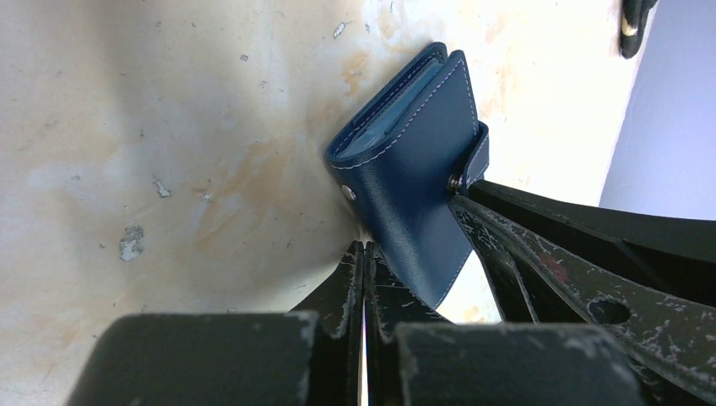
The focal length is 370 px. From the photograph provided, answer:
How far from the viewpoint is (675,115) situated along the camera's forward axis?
50.8cm

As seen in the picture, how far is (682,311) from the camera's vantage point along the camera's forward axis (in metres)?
0.081

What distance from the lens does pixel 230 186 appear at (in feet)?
0.342

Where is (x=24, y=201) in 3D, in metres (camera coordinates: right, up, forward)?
(-0.068, 0.000, 0.073)

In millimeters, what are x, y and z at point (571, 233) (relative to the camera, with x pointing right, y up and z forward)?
(70, -10, 122)

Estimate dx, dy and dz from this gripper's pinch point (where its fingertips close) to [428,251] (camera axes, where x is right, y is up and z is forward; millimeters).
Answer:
(28, -2, 11)

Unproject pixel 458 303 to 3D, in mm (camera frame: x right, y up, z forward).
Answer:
(65, -69, 251)

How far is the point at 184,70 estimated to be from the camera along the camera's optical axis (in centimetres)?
8.7

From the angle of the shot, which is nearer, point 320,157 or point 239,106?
point 239,106

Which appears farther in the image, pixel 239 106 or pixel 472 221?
pixel 472 221

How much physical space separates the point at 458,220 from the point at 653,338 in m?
0.087

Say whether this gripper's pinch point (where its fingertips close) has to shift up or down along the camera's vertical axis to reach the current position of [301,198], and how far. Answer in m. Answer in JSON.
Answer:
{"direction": "up", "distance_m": 0.021}

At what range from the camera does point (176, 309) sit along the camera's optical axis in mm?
103

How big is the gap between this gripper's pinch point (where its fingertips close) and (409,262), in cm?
2.0

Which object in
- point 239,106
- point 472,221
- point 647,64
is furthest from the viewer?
point 647,64

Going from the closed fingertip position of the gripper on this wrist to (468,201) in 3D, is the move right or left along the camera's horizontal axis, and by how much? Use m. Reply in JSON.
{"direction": "right", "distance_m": 0.043}

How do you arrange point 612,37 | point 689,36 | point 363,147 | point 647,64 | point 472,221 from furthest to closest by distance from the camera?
point 647,64, point 689,36, point 612,37, point 472,221, point 363,147

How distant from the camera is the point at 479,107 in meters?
0.195

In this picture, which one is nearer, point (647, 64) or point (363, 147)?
point (363, 147)

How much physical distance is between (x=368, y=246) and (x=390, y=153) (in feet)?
0.120

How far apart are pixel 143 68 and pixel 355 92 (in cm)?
6.7

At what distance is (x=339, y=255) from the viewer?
0.147 meters

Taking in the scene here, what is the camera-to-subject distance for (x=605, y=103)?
1.294ft

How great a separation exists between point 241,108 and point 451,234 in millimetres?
111

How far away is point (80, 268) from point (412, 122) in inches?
4.12

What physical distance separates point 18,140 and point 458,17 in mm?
158

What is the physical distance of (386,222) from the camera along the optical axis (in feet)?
0.453
